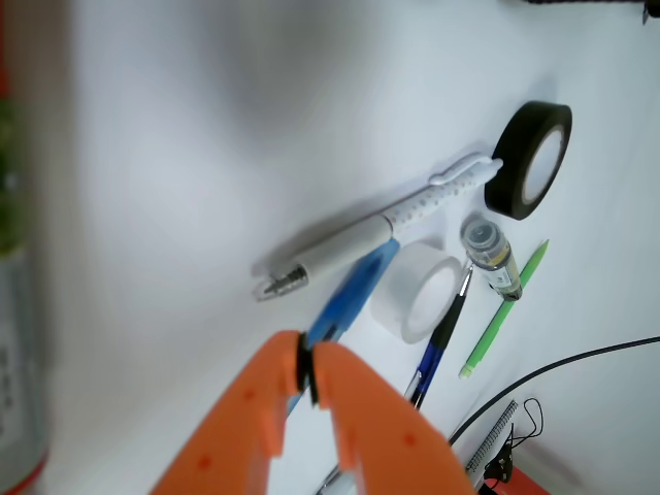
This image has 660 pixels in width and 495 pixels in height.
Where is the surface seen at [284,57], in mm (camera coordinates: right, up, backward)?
(-14, 47, -84)

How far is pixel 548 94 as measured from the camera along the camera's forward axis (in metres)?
0.20

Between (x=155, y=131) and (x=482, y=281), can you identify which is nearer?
(x=155, y=131)

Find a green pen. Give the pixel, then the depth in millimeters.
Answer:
[505, 307], 313 millimeters

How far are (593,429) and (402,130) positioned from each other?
0.89 metres

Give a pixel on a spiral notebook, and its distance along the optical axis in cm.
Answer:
[494,442], 66.2 cm

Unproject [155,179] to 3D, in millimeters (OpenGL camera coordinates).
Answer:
(-40, 16, -75)

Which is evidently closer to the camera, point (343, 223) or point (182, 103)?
point (182, 103)

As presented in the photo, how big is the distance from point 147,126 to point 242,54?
0.085 ft

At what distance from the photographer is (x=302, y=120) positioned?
9.4 centimetres

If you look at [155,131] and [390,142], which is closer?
[155,131]

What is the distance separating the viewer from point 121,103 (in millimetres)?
66

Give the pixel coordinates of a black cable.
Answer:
[553, 365]

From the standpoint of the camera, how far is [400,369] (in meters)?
0.22

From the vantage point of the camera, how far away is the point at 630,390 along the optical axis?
2.092 feet

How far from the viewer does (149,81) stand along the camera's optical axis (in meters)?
0.07

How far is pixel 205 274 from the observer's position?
93 millimetres

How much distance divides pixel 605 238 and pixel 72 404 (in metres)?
0.67

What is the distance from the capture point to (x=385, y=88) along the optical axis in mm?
110

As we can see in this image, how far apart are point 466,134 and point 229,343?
0.13m
